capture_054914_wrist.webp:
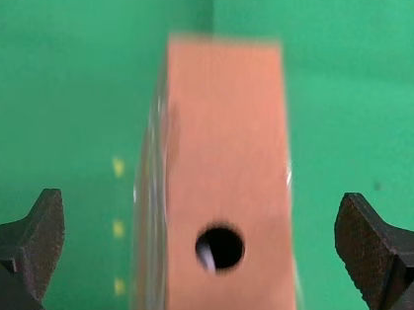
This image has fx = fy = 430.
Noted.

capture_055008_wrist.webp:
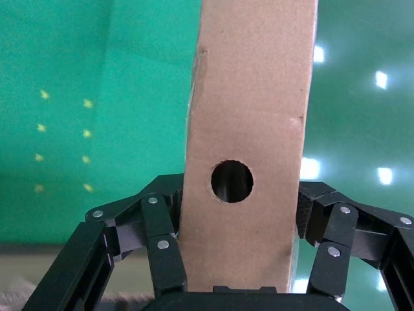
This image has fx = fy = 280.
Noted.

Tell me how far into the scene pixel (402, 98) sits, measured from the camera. 0.873 m.
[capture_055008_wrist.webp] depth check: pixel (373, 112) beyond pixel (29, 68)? Yes.
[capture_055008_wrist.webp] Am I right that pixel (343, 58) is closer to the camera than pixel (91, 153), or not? No.
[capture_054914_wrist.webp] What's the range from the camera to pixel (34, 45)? 0.453 m.
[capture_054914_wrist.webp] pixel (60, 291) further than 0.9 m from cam No.
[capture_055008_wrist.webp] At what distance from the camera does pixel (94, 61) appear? 0.566 m.
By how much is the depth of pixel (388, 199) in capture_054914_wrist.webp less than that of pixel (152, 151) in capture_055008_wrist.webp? 0.114 m.
